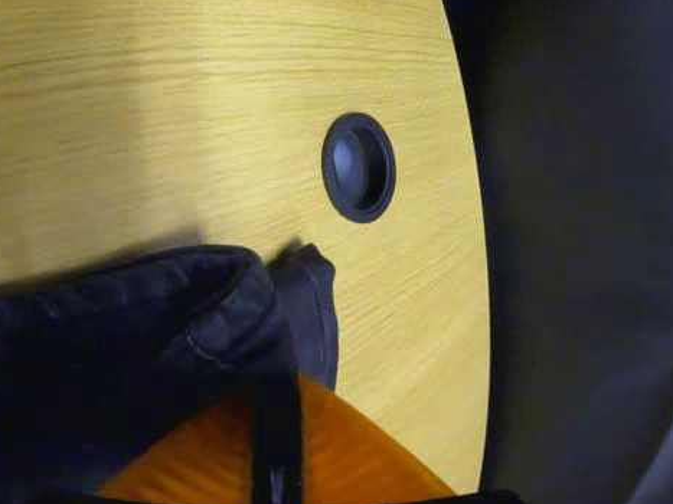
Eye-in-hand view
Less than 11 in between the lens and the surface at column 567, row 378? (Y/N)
N.
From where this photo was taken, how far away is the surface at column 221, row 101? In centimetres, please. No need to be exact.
Approximately 16 cm.
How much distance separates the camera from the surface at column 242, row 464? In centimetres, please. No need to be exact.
Its depth is about 9 cm.
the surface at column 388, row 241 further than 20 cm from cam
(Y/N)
Y.
